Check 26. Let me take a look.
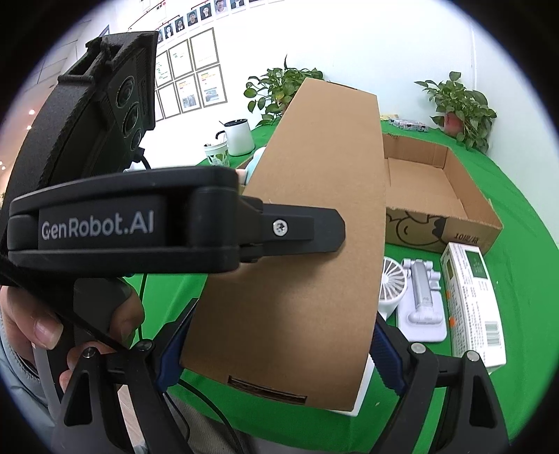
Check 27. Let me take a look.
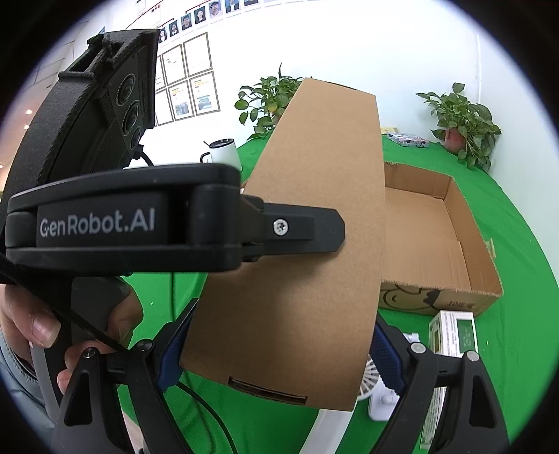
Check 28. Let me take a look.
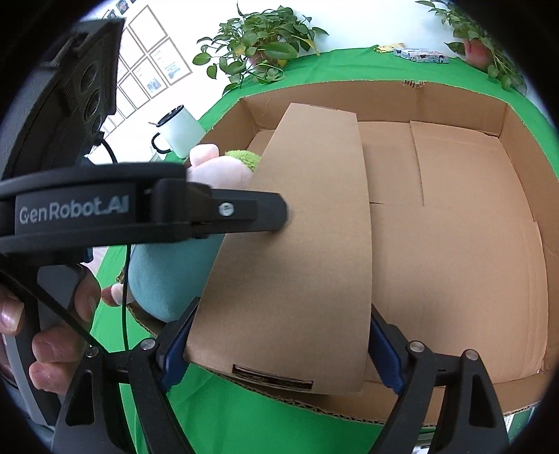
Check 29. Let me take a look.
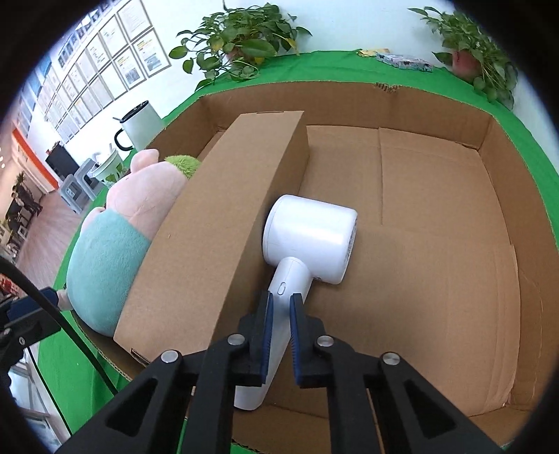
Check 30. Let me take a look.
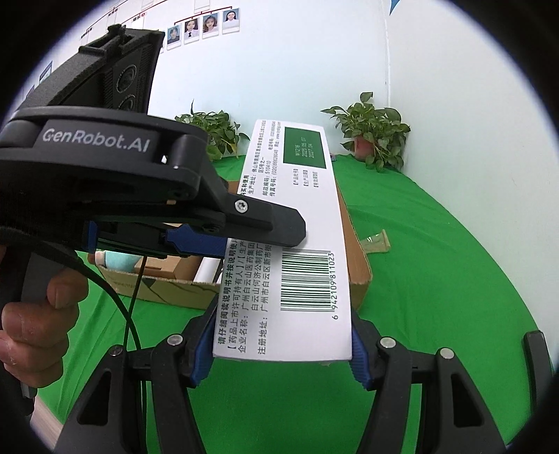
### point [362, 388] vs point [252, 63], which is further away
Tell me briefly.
That would be point [252, 63].

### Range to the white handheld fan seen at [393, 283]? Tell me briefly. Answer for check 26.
It's about 18.2 centimetres away.

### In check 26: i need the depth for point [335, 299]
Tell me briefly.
Close to 8.4 centimetres.

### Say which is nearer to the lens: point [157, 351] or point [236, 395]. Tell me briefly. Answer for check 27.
I'd say point [157, 351].

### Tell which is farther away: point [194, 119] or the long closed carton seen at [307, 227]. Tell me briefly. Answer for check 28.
Looks like point [194, 119].

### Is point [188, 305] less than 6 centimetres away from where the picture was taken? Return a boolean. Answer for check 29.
False

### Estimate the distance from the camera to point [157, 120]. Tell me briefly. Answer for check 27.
The camera is 145.0 centimetres from point [157, 120].

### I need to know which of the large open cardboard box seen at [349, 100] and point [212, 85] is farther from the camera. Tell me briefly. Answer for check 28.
I think point [212, 85].

